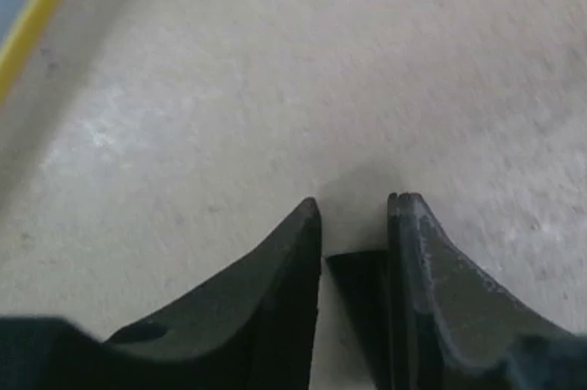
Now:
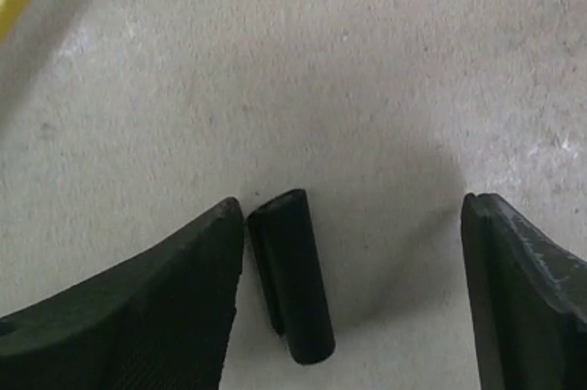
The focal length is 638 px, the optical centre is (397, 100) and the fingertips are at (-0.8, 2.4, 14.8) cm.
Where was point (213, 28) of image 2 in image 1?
[176, 134]
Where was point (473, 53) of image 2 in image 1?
[439, 140]
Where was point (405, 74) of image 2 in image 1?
[369, 166]
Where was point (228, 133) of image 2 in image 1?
[197, 234]
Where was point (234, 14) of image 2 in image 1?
[195, 118]
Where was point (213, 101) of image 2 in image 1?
[180, 203]
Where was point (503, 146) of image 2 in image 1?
[479, 233]
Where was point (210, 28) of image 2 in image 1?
[173, 134]
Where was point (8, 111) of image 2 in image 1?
out of view
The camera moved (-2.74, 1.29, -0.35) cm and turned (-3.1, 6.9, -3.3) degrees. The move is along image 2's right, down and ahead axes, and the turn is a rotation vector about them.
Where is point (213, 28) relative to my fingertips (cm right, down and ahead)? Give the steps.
Match in image 1: (176, 134)
Lens distortion: small
With the camera's turn undone = (176, 134) rotated by (3.1, -6.9, 3.3) degrees = (85, 85)
Disparity in x = 85 - 213 = -128 px
Pixels from centre = 85 - 397 = -312 px
Depth = (focal length · move right - pixels from centre · move ahead) / disparity = (638 · (-2.74) - (-312) · (-0.35)) / (-128) = (-1748.12 - 109.2) / (-128) = -1857.32 / (-128) = 14.5 cm
Right of the camera = (x - centre x) · depth / focal length = (213 - 397) · 14.5 / 638 = -4.2 cm
Down from the camera = (y - centre y) · depth / focal length = (28 - 100) · 14.5 / 638 = -1.6 cm
From the fingertips = (right, down, depth) - fingertips = (-4.2, -1.6, 14.5) - (-0.8, 2.4, 14.8) = (-3.4, -4.0, -0.3) cm
If I closed now, would that point be between the fingertips? no
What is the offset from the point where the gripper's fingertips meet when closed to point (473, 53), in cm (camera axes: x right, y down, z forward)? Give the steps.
Match in image 1: (439, 140)
Lens distortion: small
With the camera's turn undone = (439, 140) rotated by (3.1, -6.9, 3.3) degrees = (361, 106)
Disparity in x = 361 - 473 = -112 px
Pixels from centre = 361 - 397 = -36 px
Depth = (focal length · move right - pixels from centre · move ahead) / disparity = (638 · (-2.74) - (-36) · (-0.35)) / (-112) = (-1748.12 - 12.6) / (-112) = -1760.72 / (-112) = 15.7 cm
Right of the camera = (x - centre x) · depth / focal length = (473 - 397) · 15.7 / 638 = 1.9 cm
Down from the camera = (y - centre y) · depth / focal length = (53 - 100) · 15.7 / 638 = -1.2 cm
From the fingertips = (right, down, depth) - fingertips = (1.9, -1.2, 15.7) - (-0.8, 2.4, 14.8) = (2.7, -3.6, 0.9) cm
If I closed now, would that point be between the fingertips? no
